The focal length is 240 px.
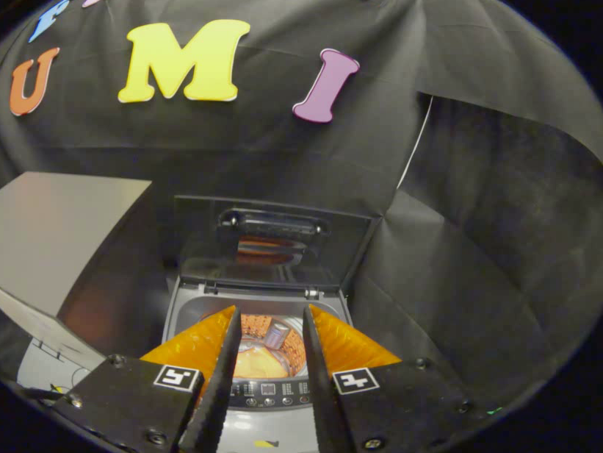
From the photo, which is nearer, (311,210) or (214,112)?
(311,210)

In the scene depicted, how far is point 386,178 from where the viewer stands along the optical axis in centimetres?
77.1

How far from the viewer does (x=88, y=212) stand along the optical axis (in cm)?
24.1

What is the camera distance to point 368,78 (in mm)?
601

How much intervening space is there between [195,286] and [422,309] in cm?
69.9

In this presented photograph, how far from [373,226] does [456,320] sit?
503mm

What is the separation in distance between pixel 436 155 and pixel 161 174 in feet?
2.946

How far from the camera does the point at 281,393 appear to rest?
0.309 m

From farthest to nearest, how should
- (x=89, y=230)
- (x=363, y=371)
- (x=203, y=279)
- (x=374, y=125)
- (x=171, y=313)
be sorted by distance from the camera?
(x=374, y=125)
(x=203, y=279)
(x=171, y=313)
(x=89, y=230)
(x=363, y=371)

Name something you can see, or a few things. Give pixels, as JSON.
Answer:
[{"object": "clothes", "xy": [258, 364]}]

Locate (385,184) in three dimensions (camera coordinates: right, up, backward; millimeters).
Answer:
(299, 163, -783)

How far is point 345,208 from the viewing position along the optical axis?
85.0 cm

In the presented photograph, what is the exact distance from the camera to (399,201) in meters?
0.792

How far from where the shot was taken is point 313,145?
74.1 centimetres

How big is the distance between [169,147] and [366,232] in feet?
2.010

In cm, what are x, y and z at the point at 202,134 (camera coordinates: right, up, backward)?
(-28.8, 31.1, -60.3)

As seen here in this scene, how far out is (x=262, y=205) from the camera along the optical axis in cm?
37.4
